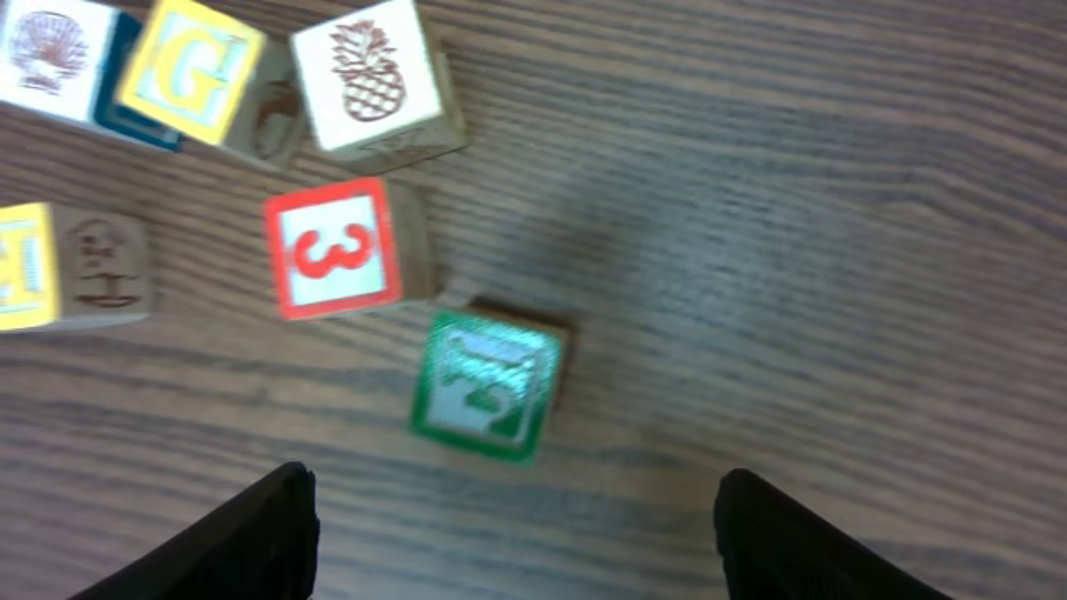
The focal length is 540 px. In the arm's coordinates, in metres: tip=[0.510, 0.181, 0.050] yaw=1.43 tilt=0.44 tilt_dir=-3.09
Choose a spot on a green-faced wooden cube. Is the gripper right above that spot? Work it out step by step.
Green-faced wooden cube: at (494, 357)
Spot straight below the gripper: (538, 456)
Error right in the picture ≈ -0.010 m
Error up in the picture ≈ 0.021 m
Picture right, in the arm's axes = (cos(yaw), sin(yaw)) = (cos(1.43), sin(1.43)) = (0.140, 0.990)
Picture up, in the arm's axes = (-sin(yaw), cos(yaw)) = (-0.990, 0.140)
Move = error right × picture right + error up × picture up = -0.010 × (0.140, 0.990) + 0.021 × (-0.990, 0.140) = (-0.022, -0.007) m
Goal = tip + move = (0.510, 0.181) + (-0.022, -0.007) = (0.488, 0.174) m
Length of the move = √((-0.022)² + (-0.007)²) = 0.023 m
Lined up (within 0.02 m)? 0.023 ≥ 0.02, so no
